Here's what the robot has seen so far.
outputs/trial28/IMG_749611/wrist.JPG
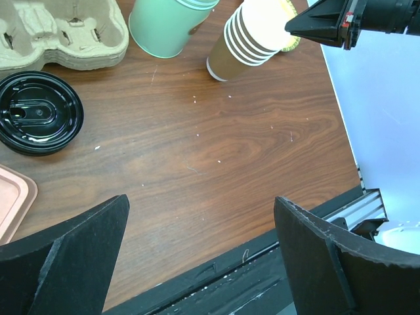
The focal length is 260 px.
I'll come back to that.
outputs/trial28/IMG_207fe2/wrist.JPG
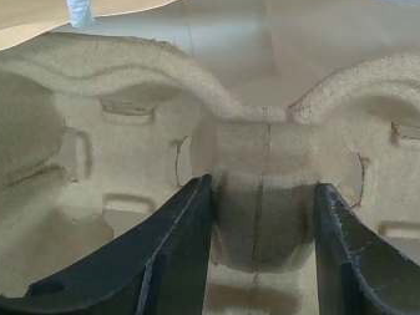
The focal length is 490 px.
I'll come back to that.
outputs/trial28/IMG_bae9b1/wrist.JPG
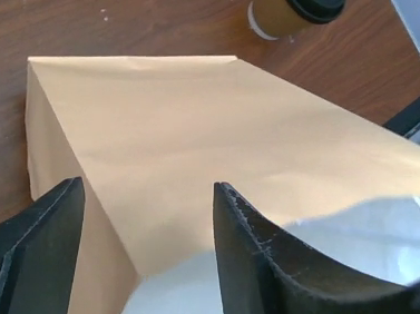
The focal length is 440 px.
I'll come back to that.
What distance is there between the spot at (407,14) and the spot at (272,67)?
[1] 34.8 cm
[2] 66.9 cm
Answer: 1
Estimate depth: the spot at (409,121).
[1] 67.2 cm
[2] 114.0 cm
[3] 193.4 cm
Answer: 1
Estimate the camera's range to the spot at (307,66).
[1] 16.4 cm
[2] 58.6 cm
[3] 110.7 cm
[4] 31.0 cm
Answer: 2
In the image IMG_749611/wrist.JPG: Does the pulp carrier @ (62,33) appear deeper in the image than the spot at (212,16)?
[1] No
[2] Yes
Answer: 1
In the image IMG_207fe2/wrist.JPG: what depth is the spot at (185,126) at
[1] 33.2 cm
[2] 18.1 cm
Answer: 2
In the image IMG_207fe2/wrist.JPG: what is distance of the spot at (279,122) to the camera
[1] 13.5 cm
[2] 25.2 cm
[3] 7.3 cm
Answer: 1
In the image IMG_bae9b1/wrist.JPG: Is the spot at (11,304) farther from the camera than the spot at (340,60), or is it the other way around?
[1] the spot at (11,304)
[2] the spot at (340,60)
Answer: 2
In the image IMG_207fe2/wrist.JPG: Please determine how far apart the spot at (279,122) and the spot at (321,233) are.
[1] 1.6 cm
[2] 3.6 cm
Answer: 2
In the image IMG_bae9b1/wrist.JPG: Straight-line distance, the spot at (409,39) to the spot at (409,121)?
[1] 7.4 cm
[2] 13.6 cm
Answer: 2
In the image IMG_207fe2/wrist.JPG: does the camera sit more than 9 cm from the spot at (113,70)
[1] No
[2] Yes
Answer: 2
